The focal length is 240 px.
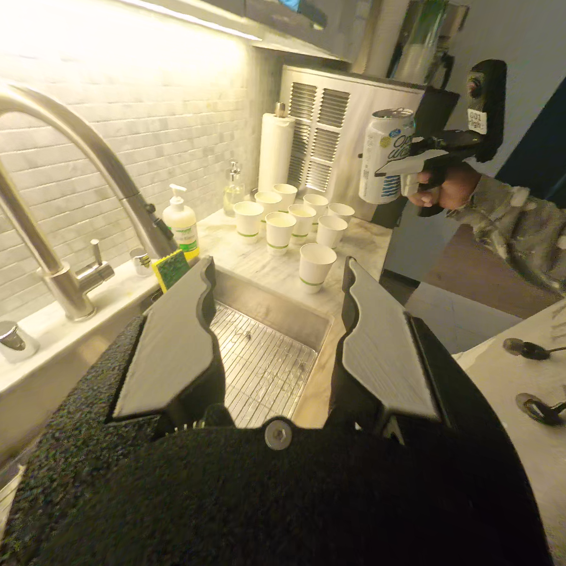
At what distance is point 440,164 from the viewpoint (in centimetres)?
33.3

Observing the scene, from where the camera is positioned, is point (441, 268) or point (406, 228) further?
point (441, 268)

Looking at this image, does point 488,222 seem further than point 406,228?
No

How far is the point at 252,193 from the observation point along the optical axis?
1.00 metres

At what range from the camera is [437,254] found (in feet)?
6.19

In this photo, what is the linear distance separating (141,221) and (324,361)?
402mm

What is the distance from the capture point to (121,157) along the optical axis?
51.4cm

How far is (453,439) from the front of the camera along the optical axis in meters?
0.06

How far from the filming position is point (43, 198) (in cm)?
42.3

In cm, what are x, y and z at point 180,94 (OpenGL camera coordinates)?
(-24.8, 45.9, -57.8)

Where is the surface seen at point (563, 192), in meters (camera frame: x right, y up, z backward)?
(3.746, 1.214, -3.171)

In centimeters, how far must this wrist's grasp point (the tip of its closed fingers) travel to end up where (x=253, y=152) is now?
95.4

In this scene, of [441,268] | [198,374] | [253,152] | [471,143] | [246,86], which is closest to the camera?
[198,374]

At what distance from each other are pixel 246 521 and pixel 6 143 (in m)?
0.58

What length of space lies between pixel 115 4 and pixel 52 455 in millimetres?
670

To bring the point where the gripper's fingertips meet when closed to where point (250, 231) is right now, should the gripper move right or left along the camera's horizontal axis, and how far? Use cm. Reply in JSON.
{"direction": "left", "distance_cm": 9.9}

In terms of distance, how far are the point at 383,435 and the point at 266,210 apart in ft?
2.52

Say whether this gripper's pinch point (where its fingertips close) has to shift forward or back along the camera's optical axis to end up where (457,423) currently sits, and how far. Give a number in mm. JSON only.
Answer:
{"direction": "back", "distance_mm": 95}

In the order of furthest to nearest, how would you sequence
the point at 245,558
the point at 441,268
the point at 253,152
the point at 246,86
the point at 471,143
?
the point at 441,268
the point at 253,152
the point at 246,86
the point at 471,143
the point at 245,558

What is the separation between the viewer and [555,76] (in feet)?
3.85

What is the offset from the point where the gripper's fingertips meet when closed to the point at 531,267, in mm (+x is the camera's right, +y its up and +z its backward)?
(374, 9, -204)

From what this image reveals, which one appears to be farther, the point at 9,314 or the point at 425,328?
the point at 9,314

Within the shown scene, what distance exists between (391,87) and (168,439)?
997 mm

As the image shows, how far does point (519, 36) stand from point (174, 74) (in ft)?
5.52

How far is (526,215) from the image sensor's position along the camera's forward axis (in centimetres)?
34.4

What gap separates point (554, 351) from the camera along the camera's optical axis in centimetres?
17.5

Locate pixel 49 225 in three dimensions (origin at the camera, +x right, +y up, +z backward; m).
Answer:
(-0.439, 0.109, -0.446)
